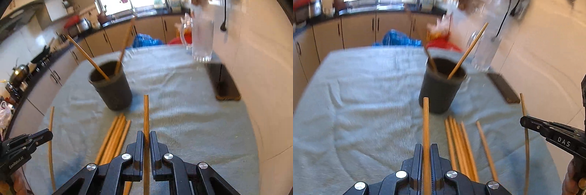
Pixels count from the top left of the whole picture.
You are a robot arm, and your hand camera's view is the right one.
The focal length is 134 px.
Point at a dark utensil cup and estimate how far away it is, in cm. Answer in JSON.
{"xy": [440, 89], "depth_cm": 24.3}
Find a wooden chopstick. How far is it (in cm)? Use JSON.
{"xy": [425, 124], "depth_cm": 14.4}
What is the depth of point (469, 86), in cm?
39.2
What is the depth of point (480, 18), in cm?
68.3
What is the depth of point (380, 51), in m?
0.452
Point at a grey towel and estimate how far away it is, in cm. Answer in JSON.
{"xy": [357, 103], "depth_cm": 27.3}
